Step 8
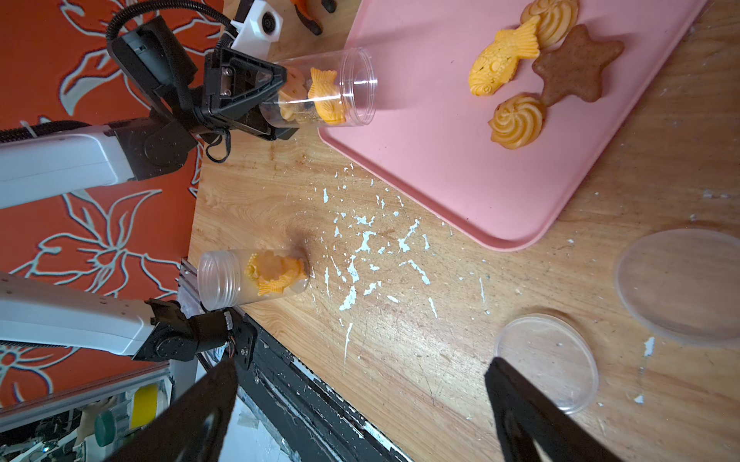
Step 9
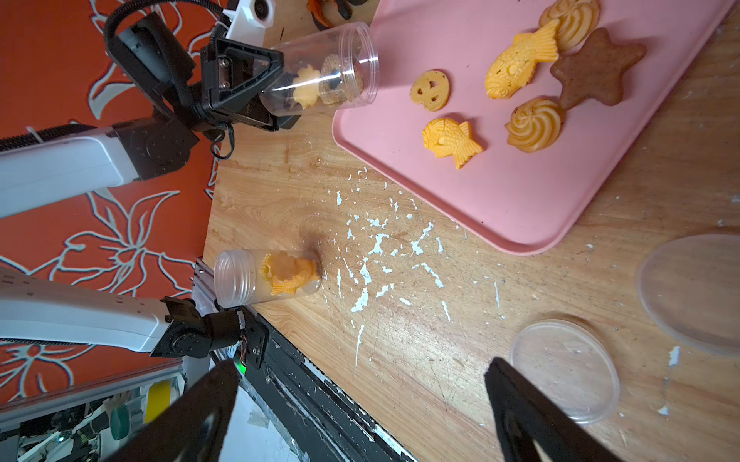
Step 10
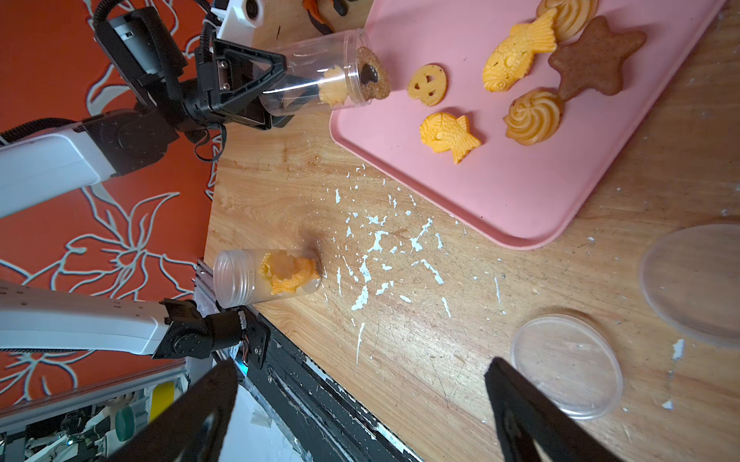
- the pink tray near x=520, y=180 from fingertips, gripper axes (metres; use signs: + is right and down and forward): (+0.133, -0.021, +0.152)
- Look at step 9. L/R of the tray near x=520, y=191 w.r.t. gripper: right
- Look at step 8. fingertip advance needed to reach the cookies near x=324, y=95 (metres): 0.237
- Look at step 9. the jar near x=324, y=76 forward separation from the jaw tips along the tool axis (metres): 0.240
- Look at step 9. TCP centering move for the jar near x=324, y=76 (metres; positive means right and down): (-0.042, -0.096)
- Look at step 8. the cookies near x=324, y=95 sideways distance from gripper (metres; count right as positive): -0.042
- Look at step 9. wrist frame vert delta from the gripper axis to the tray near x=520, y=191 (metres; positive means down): -0.012
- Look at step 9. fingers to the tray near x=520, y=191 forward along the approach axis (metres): 0.151
